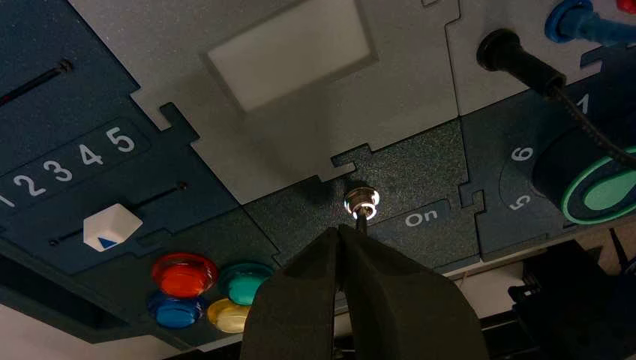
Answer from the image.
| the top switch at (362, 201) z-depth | 144 millimeters |
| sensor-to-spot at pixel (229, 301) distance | 189 millimeters |
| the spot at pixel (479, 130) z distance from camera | 133 millimeters |
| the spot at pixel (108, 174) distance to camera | 127 millimeters |
